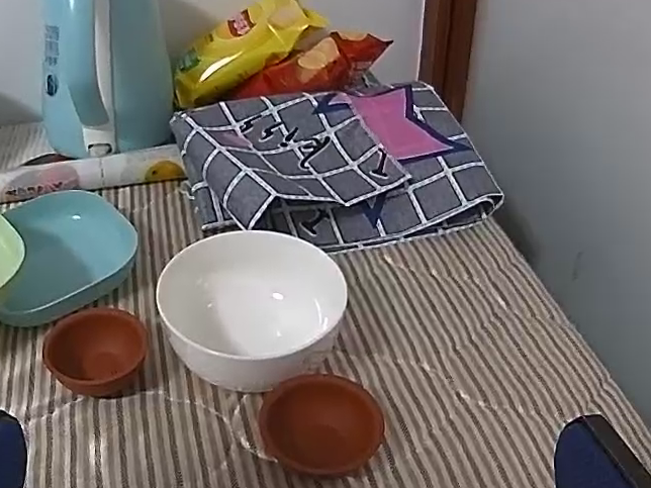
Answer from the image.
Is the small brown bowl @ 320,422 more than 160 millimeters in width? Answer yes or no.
no
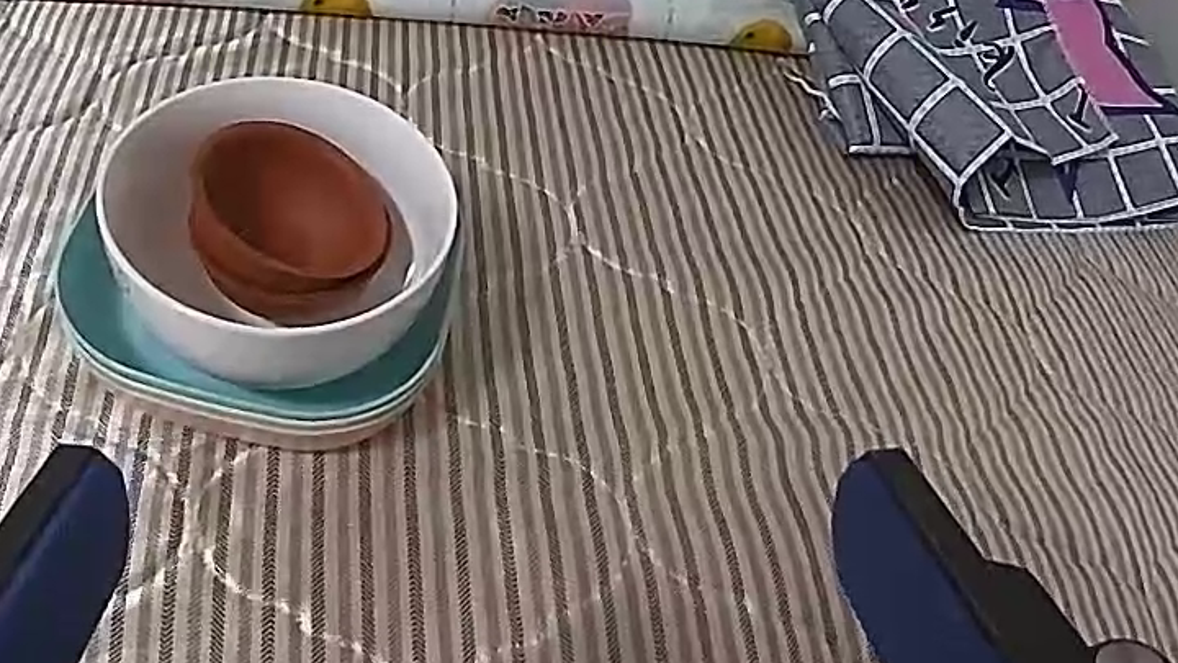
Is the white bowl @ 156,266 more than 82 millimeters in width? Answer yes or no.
yes
